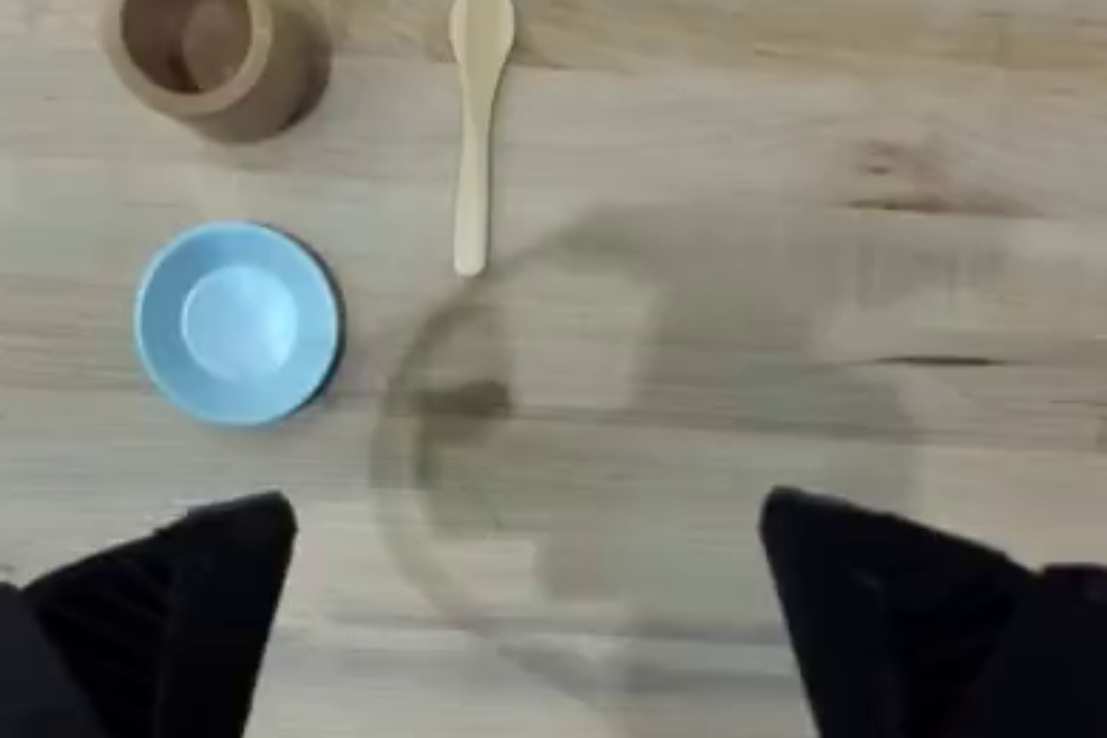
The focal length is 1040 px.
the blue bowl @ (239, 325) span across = 0.079 meters
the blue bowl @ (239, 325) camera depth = 0.408 meters
